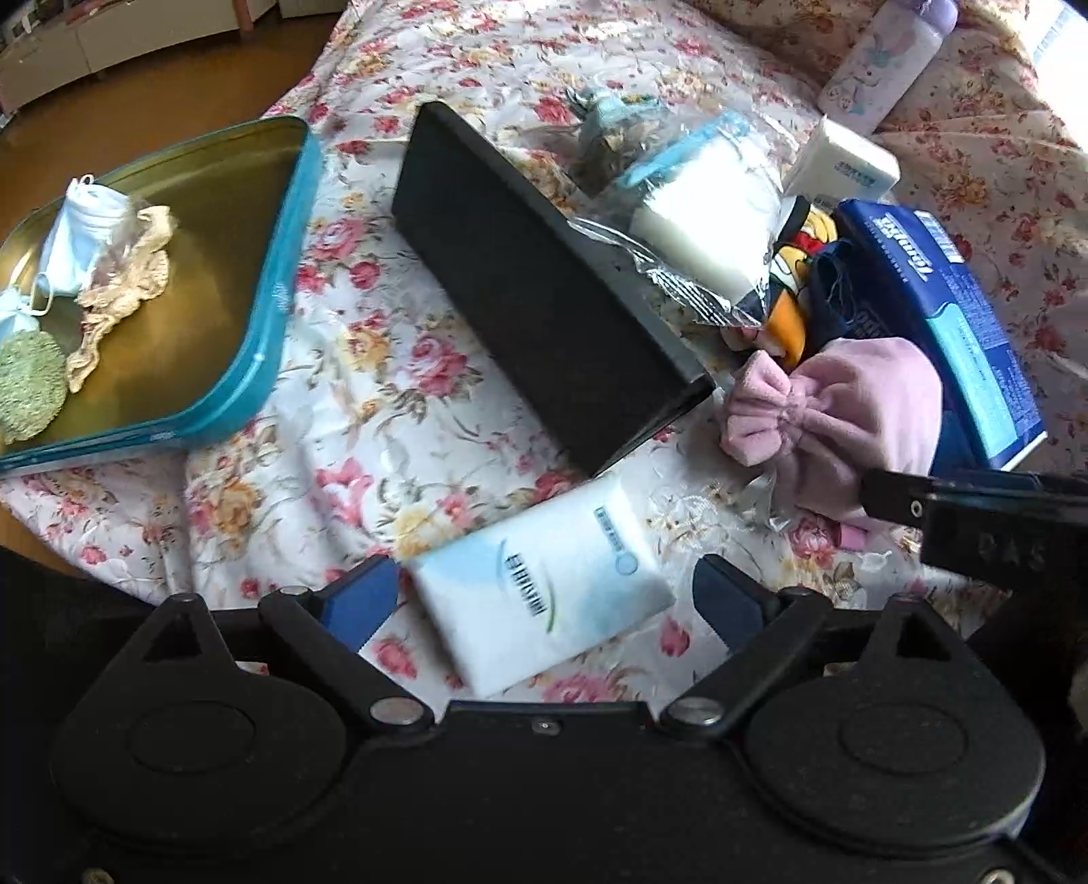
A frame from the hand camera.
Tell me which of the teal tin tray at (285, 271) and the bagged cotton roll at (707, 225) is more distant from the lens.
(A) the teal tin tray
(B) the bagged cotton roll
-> A
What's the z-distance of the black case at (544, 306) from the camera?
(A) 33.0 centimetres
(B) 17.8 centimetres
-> B
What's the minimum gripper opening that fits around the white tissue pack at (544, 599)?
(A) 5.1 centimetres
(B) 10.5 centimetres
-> A
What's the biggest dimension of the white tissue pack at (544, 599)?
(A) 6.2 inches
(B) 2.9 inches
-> B
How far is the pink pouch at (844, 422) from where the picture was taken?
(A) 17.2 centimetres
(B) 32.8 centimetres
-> A
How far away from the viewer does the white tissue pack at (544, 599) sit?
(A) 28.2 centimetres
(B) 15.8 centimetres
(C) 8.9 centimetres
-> B
